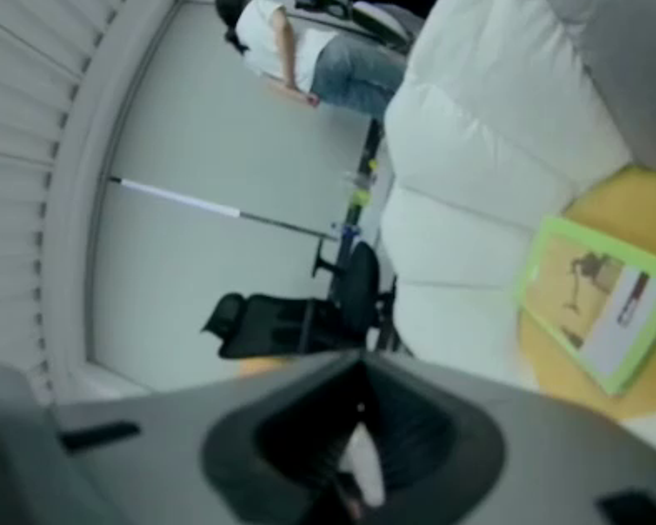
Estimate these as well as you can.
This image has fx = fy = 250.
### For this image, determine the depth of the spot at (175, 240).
Around 64.4in.

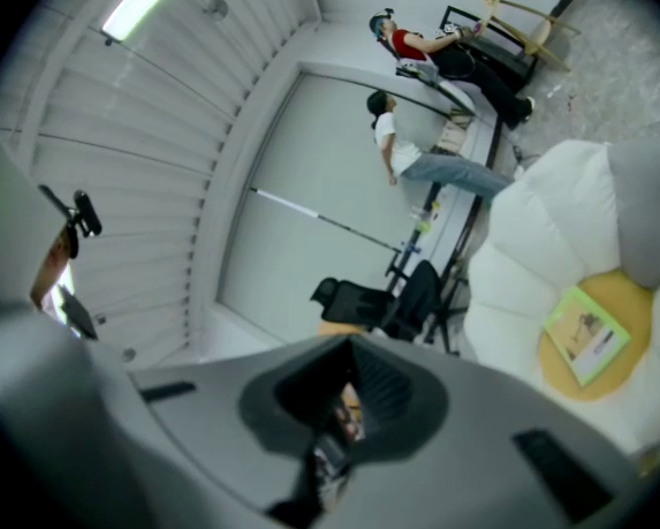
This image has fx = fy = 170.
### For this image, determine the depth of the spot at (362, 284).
Around 67.1in.

